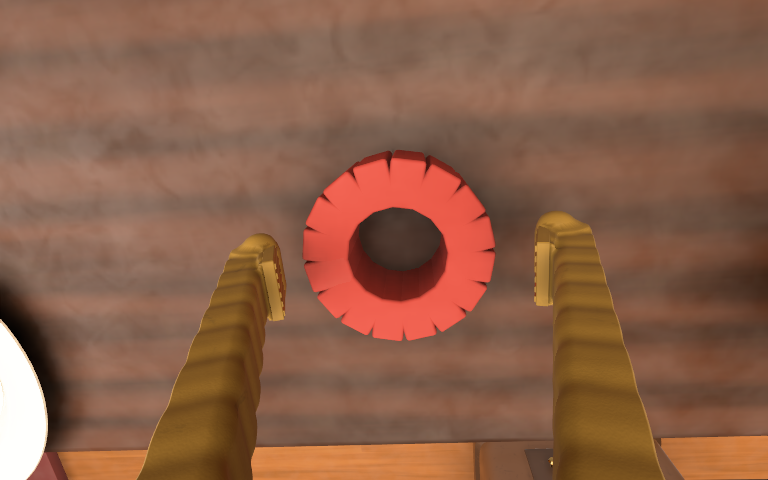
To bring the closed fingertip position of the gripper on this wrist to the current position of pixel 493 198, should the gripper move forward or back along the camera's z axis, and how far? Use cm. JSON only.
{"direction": "forward", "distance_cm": 3.3}

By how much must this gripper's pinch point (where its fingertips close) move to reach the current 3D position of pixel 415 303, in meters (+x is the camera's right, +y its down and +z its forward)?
(0.006, 0.029, 0.005)

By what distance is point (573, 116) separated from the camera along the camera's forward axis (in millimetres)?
247

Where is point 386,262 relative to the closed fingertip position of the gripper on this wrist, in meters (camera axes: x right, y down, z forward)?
(-0.011, 0.007, 0.052)

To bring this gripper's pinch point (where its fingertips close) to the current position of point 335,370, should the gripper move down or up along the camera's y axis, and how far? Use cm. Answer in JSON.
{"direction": "down", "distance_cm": 9.3}

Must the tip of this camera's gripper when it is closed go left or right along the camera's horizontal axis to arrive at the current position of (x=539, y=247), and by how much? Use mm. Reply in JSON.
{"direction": "right", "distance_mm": 59}

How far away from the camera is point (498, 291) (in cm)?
28.6

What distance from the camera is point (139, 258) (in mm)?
298

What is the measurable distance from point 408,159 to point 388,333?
10.5 centimetres

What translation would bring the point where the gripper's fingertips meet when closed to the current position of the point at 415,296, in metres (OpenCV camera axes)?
(0.006, 0.025, 0.006)

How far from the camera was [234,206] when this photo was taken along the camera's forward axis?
280mm

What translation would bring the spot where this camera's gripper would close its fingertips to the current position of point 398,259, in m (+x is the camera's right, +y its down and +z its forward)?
(-0.002, 0.005, 0.050)

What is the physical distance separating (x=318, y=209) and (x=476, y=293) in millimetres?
102

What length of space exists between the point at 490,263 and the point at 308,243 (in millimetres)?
104

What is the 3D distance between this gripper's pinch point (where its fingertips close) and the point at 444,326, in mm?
50

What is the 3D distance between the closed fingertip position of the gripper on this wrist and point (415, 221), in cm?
4.7

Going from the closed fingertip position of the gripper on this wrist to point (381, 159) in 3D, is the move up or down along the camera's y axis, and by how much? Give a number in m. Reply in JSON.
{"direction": "up", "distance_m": 0.052}

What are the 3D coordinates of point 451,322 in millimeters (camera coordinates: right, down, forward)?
(40, 49, 240)

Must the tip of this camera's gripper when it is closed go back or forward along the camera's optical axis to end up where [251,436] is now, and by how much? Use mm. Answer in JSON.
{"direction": "back", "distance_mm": 118}

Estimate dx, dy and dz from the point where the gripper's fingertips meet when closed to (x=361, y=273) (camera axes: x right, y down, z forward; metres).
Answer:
(-0.026, 0.012, 0.017)
